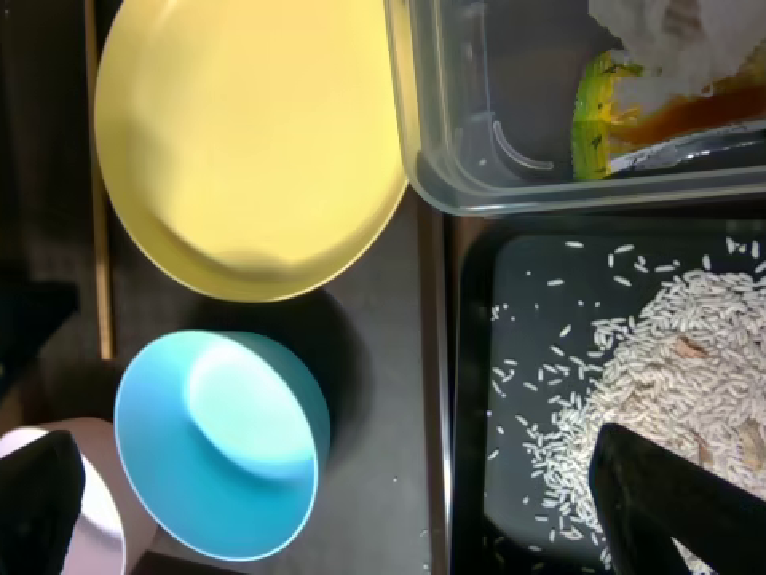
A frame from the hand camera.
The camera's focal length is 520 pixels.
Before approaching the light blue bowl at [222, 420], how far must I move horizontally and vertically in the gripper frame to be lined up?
Go 2.5 inches to the left and 5.1 inches down.
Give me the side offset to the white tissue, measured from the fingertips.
It's 4.5 inches to the right.
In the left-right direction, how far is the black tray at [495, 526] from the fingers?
My estimate is 3.3 inches to the right.
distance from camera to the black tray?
About 10.1 inches from the camera.
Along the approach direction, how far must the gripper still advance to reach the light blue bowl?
The light blue bowl is 6.9 inches ahead.
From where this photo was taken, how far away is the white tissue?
6.3 inches, roughly.
